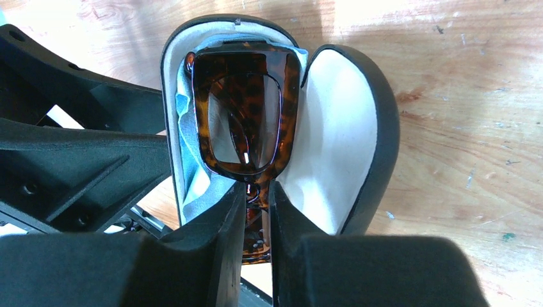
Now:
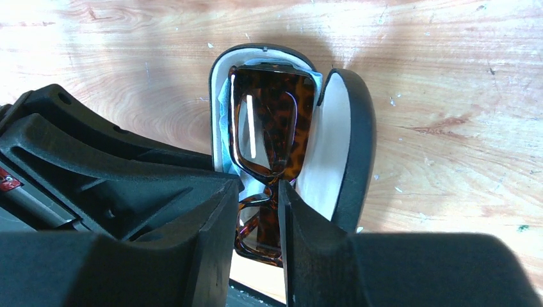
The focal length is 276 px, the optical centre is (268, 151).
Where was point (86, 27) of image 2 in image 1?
[94, 26]
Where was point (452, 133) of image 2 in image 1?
[406, 113]
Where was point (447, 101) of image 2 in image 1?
[395, 72]
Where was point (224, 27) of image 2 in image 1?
[183, 11]
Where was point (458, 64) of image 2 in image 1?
[400, 25]
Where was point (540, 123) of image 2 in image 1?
[510, 95]
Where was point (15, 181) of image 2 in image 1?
out of view
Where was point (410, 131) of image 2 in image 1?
hidden
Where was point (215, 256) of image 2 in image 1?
on the gripper
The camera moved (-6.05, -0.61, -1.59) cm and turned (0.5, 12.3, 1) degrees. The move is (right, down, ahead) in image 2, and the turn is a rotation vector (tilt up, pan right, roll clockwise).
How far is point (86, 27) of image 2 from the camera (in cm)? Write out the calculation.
Match in image 1: (94, 26)
Lens distortion: small
With the camera's turn undone = (94, 26) rotated by (-0.5, -12.3, -1) degrees = (-5, 10)
Parallax in x = -5 - 86 = -91 px
Pixels from centre = -5 - 268 = -273 px
Depth = (focal length * move right - pixels from centre * move ahead) / parallax = (276 * (-6.05) - (-273) * (-1.59)) / (-91) = (-1669.8 - 434.07) / (-91) = -2103.87 / (-91) = 23.1 cm
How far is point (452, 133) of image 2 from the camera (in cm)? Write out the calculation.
Match in image 1: (406, 113)
Lens distortion: small
With the camera's turn undone = (406, 113) rotated by (-0.5, -12.3, -1) degrees = (337, 117)
Parallax in x = 337 - 452 = -115 px
Pixels from centre = 337 - 268 = 69 px
Depth = (focal length * move right - pixels from centre * move ahead) / parallax = (276 * (-6.05) - 69 * (-1.59)) / (-115) = (-1669.8 - (-109.71)) / (-115) = -1560.09 / (-115) = 13.6 cm
